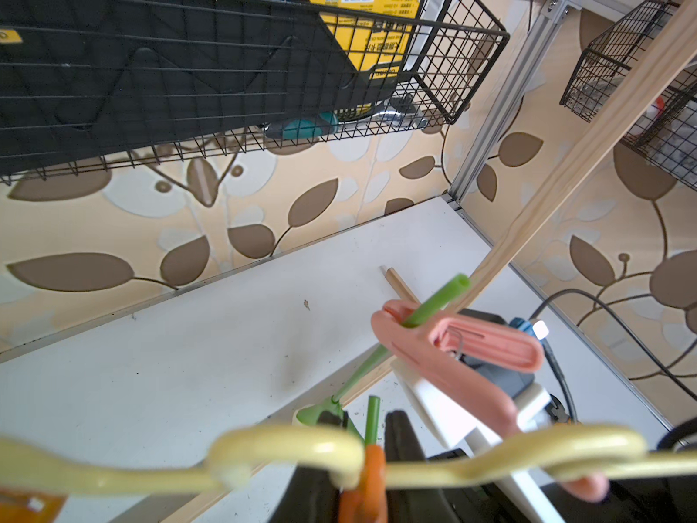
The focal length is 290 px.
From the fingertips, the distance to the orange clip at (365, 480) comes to 2.7 centimetres.
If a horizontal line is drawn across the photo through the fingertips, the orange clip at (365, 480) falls below it.
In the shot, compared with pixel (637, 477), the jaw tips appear higher.
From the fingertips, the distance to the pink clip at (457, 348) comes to 5.1 centimetres.
